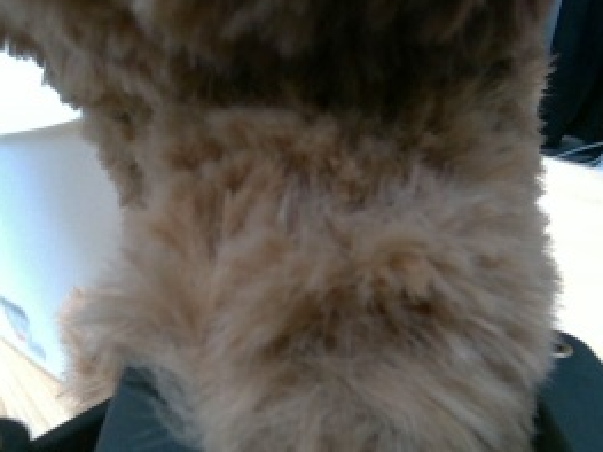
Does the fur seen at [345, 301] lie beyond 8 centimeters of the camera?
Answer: nope
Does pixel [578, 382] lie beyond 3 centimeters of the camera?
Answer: yep
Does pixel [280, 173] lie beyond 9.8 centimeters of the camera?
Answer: nope
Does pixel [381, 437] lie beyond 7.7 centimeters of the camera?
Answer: nope
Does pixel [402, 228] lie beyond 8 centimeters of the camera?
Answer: nope
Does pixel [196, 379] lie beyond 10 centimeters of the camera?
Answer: nope
